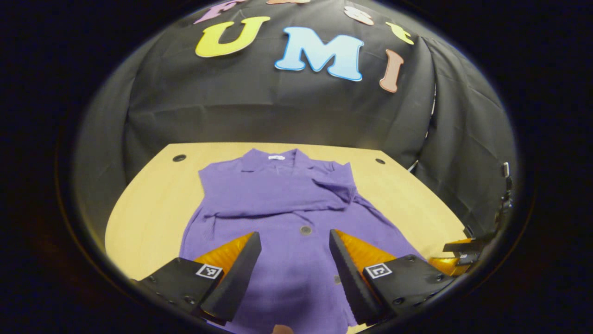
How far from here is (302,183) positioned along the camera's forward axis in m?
0.39

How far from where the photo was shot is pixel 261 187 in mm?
354

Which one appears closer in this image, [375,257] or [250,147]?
[375,257]

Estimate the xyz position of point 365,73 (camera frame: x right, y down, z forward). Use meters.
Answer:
(0.316, -0.508, 0.482)

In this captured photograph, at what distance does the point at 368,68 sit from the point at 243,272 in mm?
823

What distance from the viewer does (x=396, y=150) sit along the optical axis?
78.4 cm

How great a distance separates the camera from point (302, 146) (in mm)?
664

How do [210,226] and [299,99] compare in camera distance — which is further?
[299,99]

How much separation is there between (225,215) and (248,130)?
0.47 m

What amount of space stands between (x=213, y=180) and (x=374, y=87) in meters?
0.78

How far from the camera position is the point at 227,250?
98 mm

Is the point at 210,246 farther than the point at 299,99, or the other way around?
the point at 299,99

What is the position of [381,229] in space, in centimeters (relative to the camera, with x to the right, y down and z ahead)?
(19.6, 15.2, 27.5)

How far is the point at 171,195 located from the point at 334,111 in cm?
70.2

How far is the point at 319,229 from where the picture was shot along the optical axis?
0.27 m

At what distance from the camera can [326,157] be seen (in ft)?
1.98

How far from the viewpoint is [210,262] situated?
0.249 ft

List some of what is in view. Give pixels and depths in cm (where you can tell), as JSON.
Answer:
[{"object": "purple buttoned garment", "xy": [287, 208], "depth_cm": 30.1}, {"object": "wooden table", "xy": [152, 200]}]
